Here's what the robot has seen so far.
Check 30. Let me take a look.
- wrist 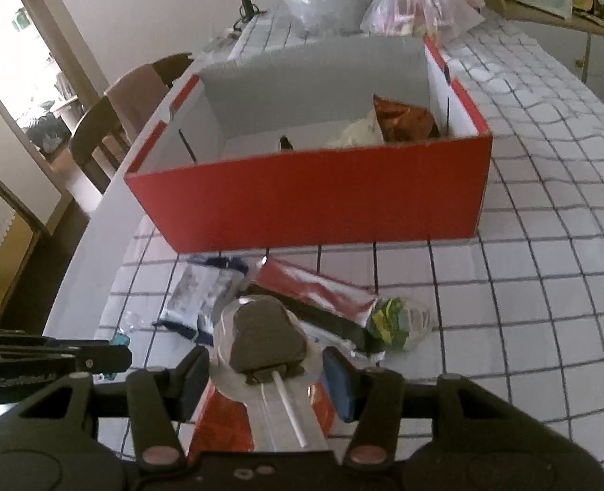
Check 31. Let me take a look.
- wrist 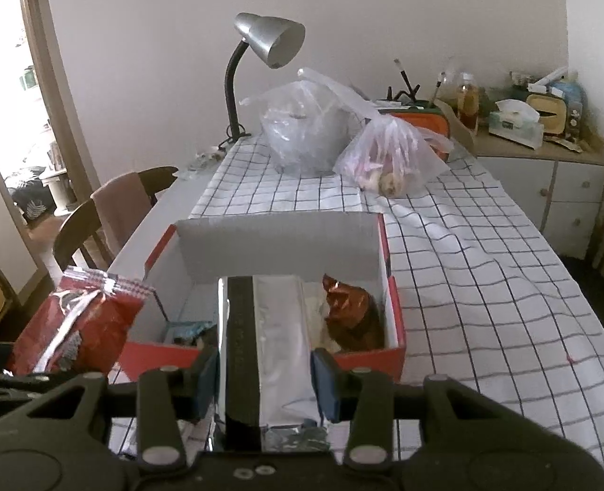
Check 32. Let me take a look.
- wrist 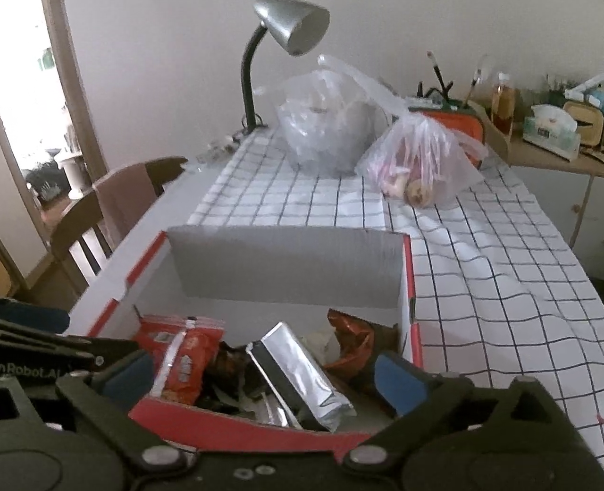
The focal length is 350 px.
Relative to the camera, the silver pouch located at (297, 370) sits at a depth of twenty-eight centimetres.
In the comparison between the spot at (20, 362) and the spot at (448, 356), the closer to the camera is the spot at (20, 362).
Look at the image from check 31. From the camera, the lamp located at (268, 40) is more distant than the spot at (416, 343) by thirty-four centimetres.
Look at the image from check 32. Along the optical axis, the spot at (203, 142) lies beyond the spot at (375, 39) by twenty-three centimetres.
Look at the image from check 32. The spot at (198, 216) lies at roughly sixty-three centimetres from the camera.
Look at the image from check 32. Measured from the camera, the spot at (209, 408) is twenty-nine centimetres away.
